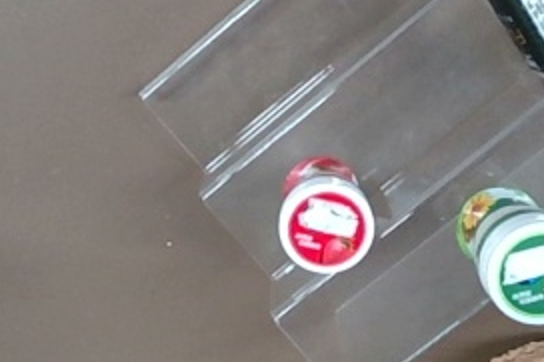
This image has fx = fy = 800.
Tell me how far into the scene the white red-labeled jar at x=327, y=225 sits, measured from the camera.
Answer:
around 15.7 inches
